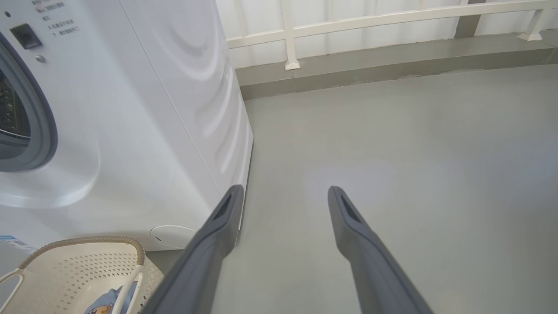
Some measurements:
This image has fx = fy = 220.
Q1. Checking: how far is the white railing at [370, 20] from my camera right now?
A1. 90.6 cm

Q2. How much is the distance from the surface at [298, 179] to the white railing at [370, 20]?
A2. 78.3 cm

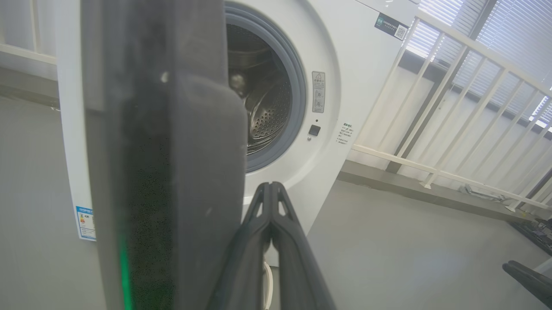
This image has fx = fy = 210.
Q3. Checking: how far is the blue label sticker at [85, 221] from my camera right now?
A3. 48.7 cm

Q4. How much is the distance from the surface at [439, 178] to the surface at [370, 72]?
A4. 152.0 cm

